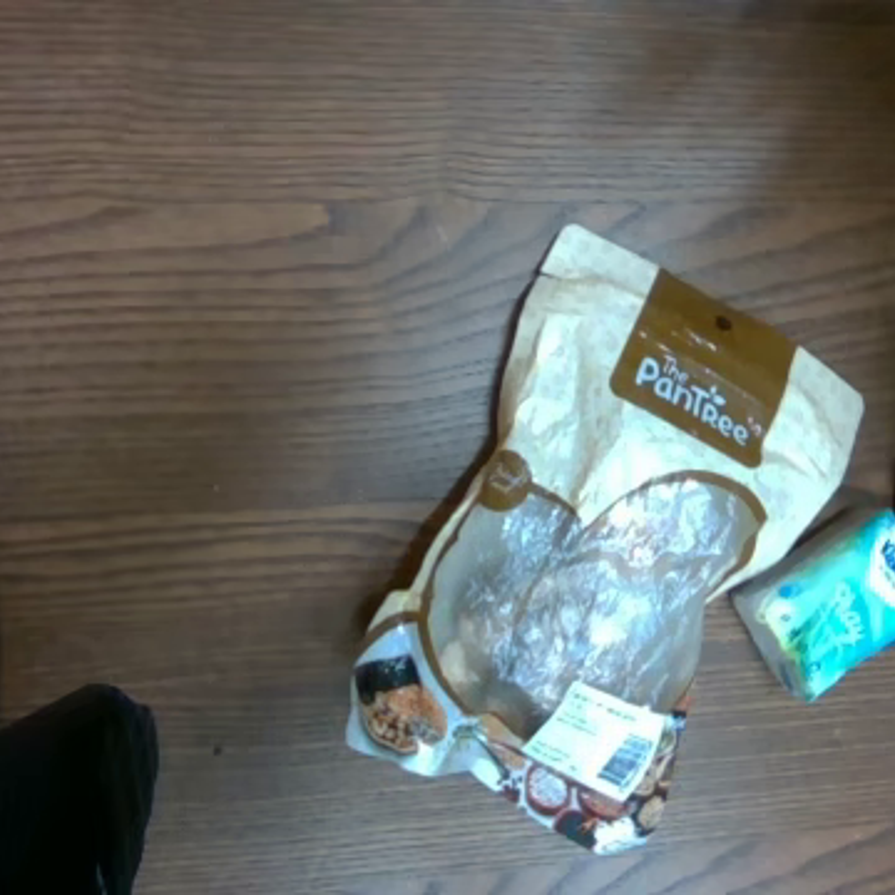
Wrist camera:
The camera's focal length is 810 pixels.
Size comparison in the real world: which is bigger, the white label sticker or the teal-green wrapper?

the teal-green wrapper

Reply with right or left: which side of the white label sticker is the teal-green wrapper on in the image?

right

Starting from the teal-green wrapper, which way in the image do you go to reach the white label sticker: up or down?

down

